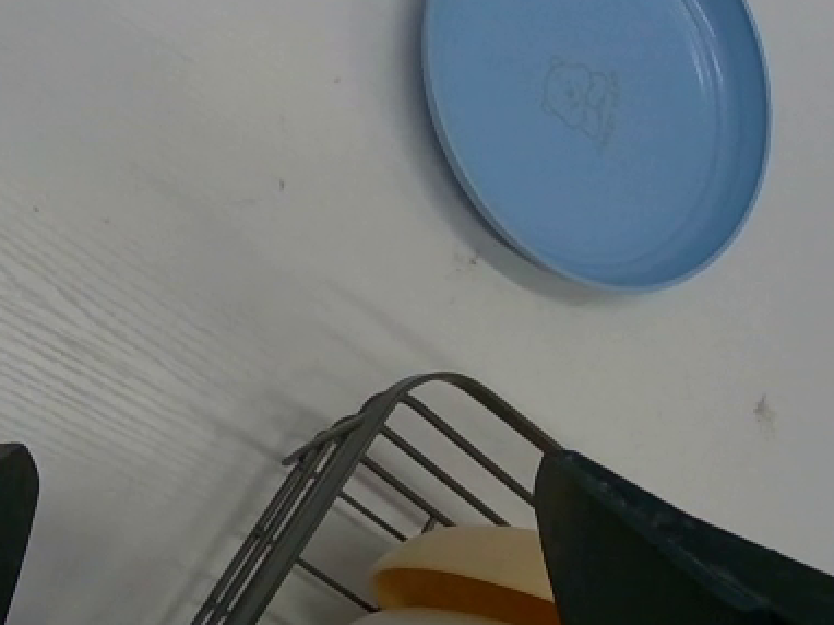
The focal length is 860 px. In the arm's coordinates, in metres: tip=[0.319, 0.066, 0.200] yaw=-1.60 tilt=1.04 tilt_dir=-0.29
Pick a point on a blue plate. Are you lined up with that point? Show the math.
Blue plate: at (594, 68)
Going straight down, the gripper lands at: (102, 458)
Error right in the image ≈ 0.229 m
Error up in the image ≈ 0.189 m
Image right, in the arm's axes = (cos(yaw), sin(yaw)) = (cos(-1.60), sin(-1.60)) = (-0.029, -1.000)
Image up, in the arm's axes = (-sin(yaw), cos(yaw)) = (1.000, -0.029)
Move = error right * image right + error up * image up = 0.229 * (-0.029, -1.000) + 0.189 * (1.000, -0.029) = (0.182, -0.234) m
Goal = tip + move = (0.319, 0.066) + (0.182, -0.234) = (0.501, -0.168) m
Length of the move = sqrt(0.182^2 + (-0.234)^2) = 0.296 m
Lined up (within 0.02 m)? 0.296 >= 0.02, so no
